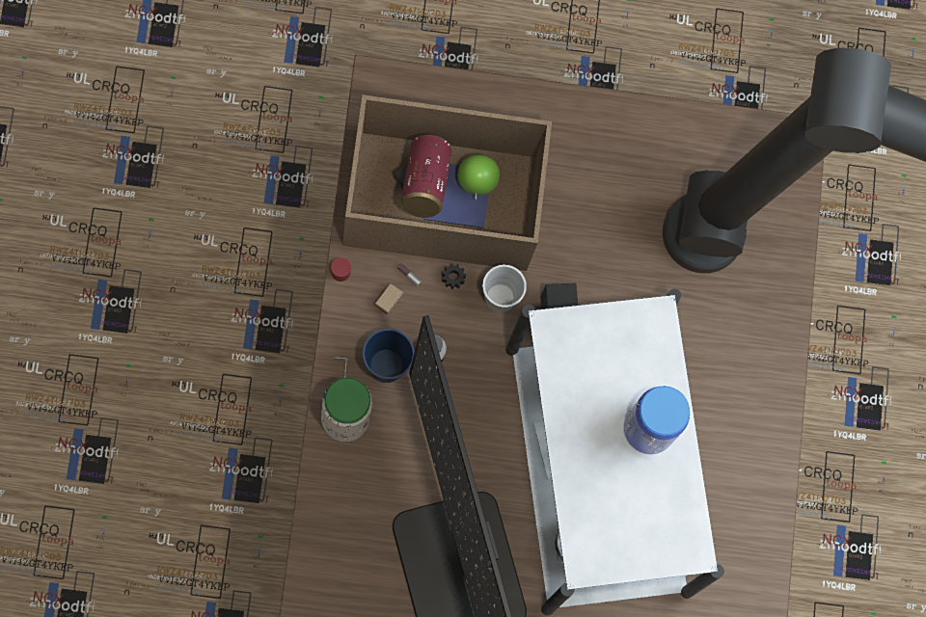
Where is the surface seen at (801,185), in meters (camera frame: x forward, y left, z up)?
(3.734, -0.558, 0.203)

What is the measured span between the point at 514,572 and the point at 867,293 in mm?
1297

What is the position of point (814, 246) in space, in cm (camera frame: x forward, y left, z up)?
(371.1, -57.7, 10.2)

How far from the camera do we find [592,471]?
3326 millimetres

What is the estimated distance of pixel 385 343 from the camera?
11.765 feet

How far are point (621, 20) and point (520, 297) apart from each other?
3.952 feet

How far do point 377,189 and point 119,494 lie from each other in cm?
98.1

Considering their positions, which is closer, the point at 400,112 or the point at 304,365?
the point at 400,112

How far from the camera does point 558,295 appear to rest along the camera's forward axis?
3.573m

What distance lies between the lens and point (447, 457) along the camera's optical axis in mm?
3286

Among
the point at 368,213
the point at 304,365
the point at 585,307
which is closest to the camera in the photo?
the point at 585,307

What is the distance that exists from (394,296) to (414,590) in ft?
1.542

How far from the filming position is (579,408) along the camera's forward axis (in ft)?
10.982

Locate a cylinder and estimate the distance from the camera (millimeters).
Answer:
[340,269], 3610 millimeters

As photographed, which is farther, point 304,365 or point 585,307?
point 304,365

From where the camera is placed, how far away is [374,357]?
360.6 centimetres

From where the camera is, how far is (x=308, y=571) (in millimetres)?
3521

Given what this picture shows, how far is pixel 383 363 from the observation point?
3.605m
